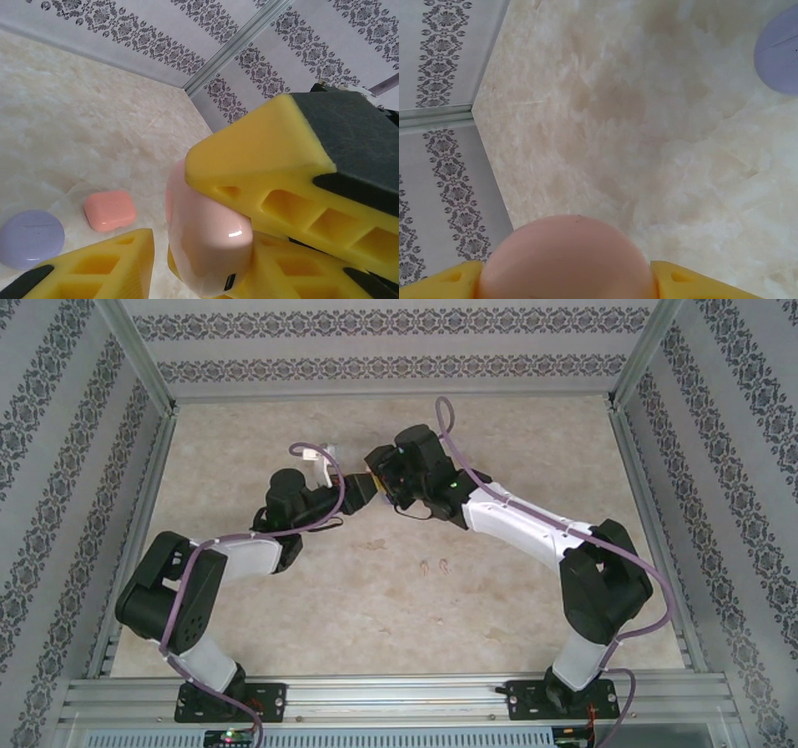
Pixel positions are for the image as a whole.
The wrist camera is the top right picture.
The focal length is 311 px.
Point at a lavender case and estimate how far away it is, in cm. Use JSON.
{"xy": [788, 48], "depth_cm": 16.8}
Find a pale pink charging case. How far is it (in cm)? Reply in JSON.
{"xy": [566, 286], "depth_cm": 7.7}
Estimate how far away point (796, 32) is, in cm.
16.3
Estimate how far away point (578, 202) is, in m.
0.41
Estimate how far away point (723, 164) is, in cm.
23.3
